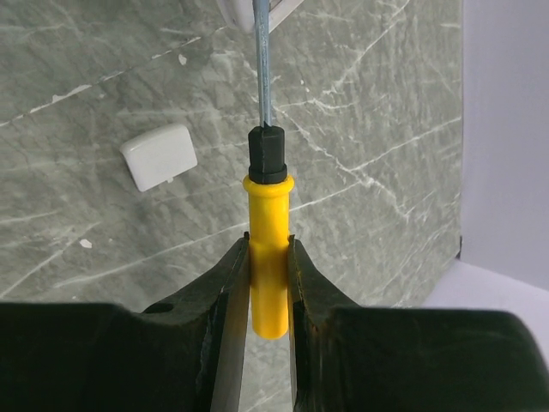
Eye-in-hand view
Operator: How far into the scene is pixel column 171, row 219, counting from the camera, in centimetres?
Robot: about 26.2 centimetres
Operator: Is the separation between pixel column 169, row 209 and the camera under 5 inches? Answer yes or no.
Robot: no
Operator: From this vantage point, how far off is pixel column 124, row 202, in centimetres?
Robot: about 23.4 centimetres
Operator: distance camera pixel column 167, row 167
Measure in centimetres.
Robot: about 24.4 centimetres
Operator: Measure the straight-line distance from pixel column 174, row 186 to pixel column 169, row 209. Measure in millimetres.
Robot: about 18 millimetres
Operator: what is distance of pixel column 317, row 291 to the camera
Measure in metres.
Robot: about 0.088 metres
